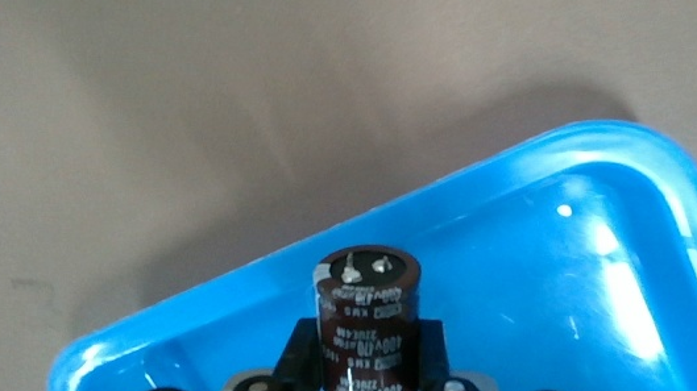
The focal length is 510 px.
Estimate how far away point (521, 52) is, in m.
0.180
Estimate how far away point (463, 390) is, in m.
0.117
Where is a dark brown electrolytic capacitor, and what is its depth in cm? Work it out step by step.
Position in the image: (365, 333)
Endpoints: (319, 338), (418, 338)
Size in pixels = 418 - 319 = 99 px
True size ~ 2.7 cm
Depth = focal length * true size / size in pixels = 510 * 2.7 / 99 = 13.9 cm
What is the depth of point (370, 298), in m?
0.127
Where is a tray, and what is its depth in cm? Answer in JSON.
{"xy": [608, 287], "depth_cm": 19.9}
